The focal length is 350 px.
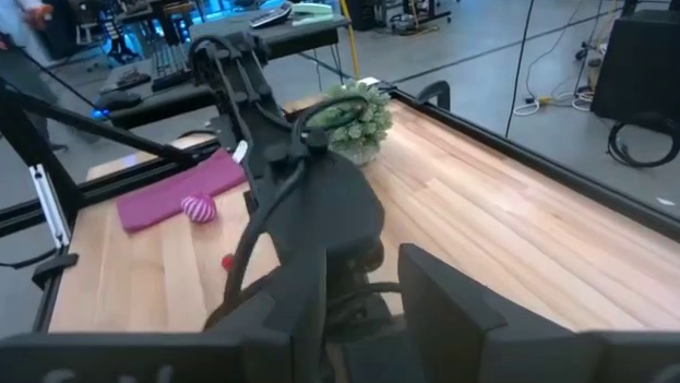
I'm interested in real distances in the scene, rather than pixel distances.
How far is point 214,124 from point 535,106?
2351mm

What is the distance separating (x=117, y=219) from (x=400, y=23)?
4.450m

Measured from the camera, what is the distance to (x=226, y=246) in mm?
526

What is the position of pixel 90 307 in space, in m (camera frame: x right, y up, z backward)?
(-0.339, -0.157, -0.467)

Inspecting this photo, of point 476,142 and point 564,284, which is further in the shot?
point 476,142

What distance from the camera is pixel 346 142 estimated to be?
577mm

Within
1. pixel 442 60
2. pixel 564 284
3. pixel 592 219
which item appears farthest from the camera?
pixel 442 60

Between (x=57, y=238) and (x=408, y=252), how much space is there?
2.287 ft

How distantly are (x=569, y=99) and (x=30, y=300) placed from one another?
114.59 inches

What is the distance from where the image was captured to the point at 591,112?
2285mm

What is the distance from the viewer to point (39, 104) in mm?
567

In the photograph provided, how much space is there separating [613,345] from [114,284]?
1.933 ft

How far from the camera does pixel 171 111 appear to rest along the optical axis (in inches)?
37.24

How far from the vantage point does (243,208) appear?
59.7 centimetres

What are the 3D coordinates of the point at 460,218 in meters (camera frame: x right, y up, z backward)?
(0.170, -0.039, -0.502)

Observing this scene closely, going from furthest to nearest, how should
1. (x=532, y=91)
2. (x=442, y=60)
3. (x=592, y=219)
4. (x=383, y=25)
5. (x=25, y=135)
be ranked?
1. (x=383, y=25)
2. (x=442, y=60)
3. (x=532, y=91)
4. (x=25, y=135)
5. (x=592, y=219)

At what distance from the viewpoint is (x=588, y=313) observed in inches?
14.28

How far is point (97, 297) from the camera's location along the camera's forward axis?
18.88 inches

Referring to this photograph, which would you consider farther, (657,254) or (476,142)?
(476,142)

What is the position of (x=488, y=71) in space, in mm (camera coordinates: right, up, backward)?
(1272, 1031, -3042)

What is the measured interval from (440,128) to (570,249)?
35.7 cm

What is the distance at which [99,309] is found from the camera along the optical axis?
18.13 inches

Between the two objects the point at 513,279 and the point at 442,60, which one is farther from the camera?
the point at 442,60
